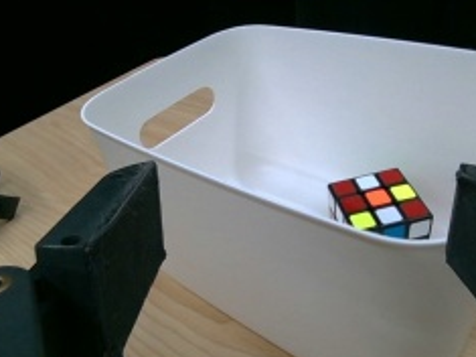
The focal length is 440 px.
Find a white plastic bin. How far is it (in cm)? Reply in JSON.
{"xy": [343, 106], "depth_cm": 36.7}
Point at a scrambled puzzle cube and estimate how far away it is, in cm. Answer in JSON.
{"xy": [375, 201], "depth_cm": 30.9}
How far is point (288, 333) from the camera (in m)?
0.26
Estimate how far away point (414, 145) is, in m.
0.34
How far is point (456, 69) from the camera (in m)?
0.29
